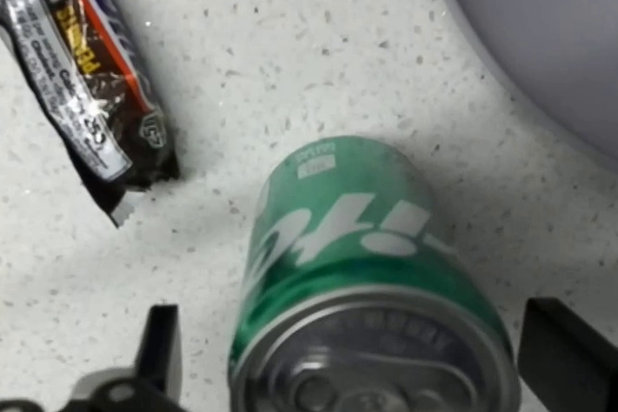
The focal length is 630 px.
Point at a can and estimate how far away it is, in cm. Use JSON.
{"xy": [375, 378], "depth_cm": 12.6}
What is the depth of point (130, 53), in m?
0.18
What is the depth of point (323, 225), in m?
0.14
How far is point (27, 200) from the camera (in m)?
0.22
